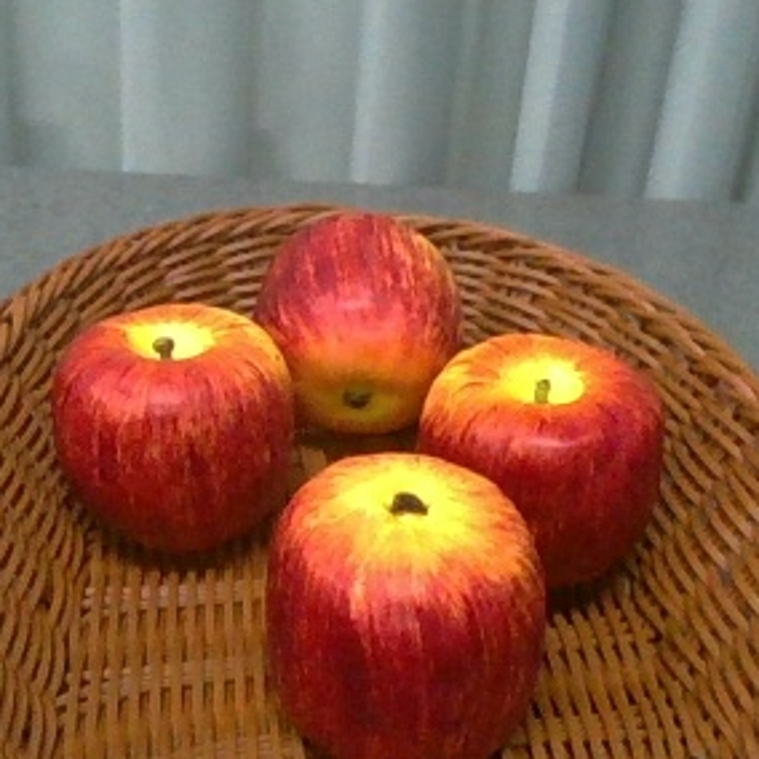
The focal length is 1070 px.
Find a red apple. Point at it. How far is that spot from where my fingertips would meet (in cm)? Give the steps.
Where the fingertips would meet: at (363, 602), depth ≈ 10.2 cm
Red apple: at (557, 420), depth ≈ 28.0 cm
Forward = object depth − fingertip depth = 28.0 − 10.2 = 17.8 cm
Right of the fingertips ≈ 6.6 cm
Down from the fingertips ≈ -1.0 cm
Total distance = √(forward² + right² + down²) = √(17.8² + 6.6² + (-1.0)²) = 19.0 cm
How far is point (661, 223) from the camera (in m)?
0.612
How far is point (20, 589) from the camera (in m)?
0.285
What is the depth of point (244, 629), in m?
0.298
